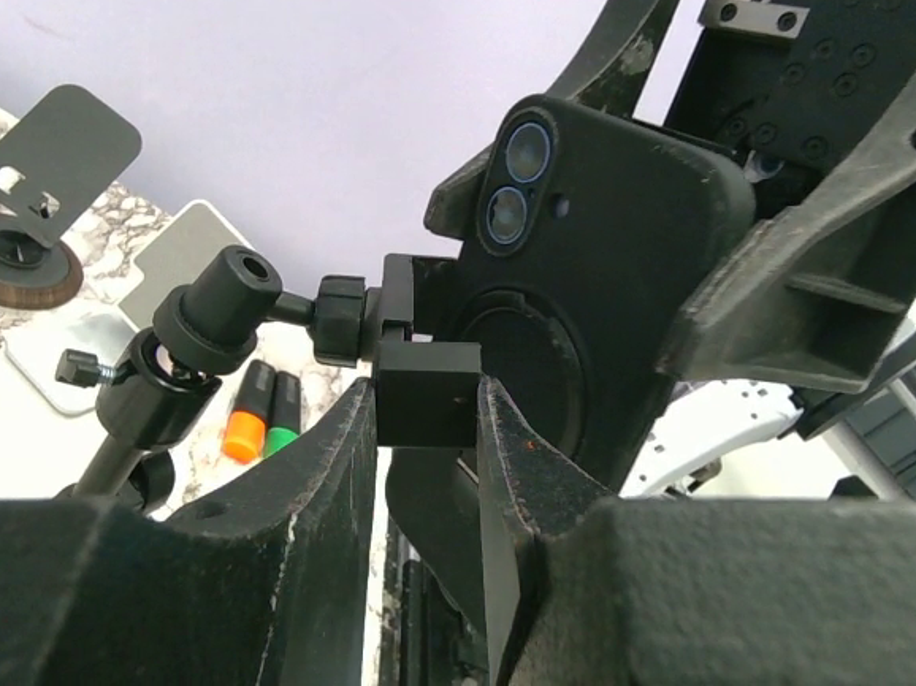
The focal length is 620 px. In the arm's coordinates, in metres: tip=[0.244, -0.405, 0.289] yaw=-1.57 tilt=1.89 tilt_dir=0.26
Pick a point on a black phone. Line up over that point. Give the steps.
Black phone: pixel (604, 217)
Going straight down, the gripper lands at: (428, 392)
Gap right in the image ≈ 0.008 m
Gap up in the image ≈ 0.015 m
Image right, in the arm's axes = (cos(yaw), sin(yaw)) = (cos(-1.57), sin(-1.57)) = (0.001, -1.000)
Image up, in the arm's axes = (-sin(yaw), cos(yaw)) = (1.000, 0.001)
Move = gap right * image right + gap up * image up = 0.008 * (0.001, -1.000) + 0.015 * (1.000, 0.001) = (0.015, -0.008) m
Target = tip + move = (0.244, -0.405) + (0.015, -0.008) = (0.259, -0.413) m
Distance to move = sqrt(0.015^2 + (-0.008)^2) = 0.017 m
Lined up before moving (within 0.02 m)? 0.017 < 0.02, so yes
